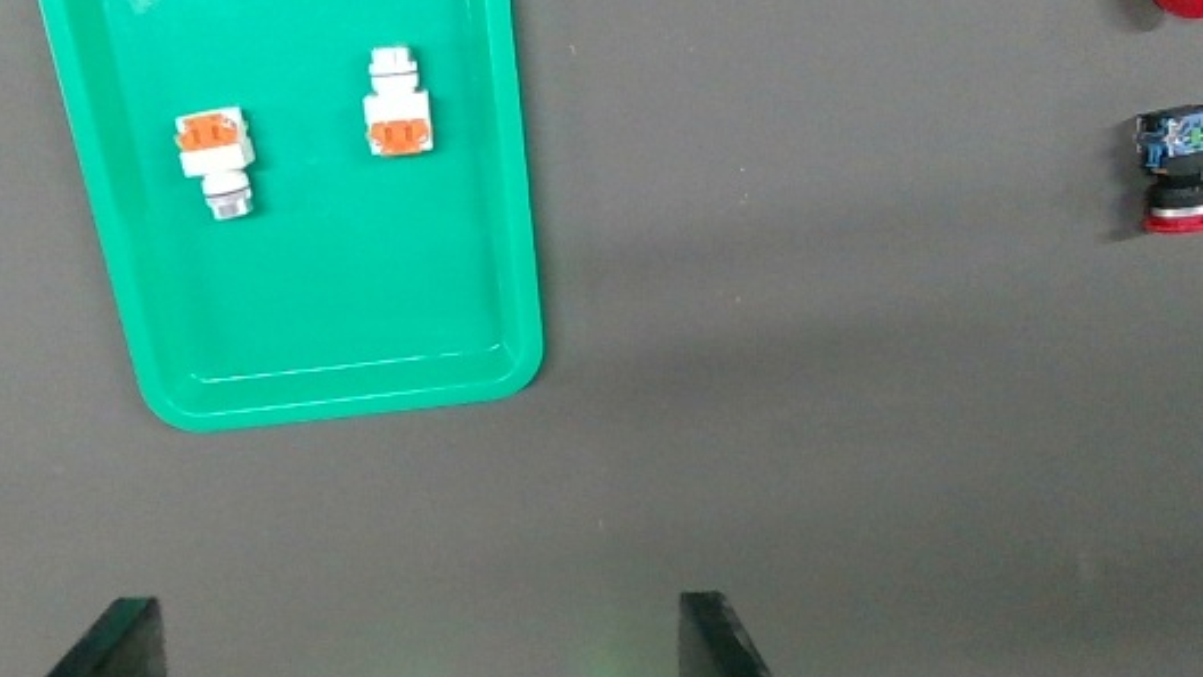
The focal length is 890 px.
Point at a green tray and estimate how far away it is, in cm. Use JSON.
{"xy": [317, 381], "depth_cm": 58.9}
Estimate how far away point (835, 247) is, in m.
0.58
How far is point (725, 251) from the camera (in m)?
0.58
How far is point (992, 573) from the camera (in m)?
0.66
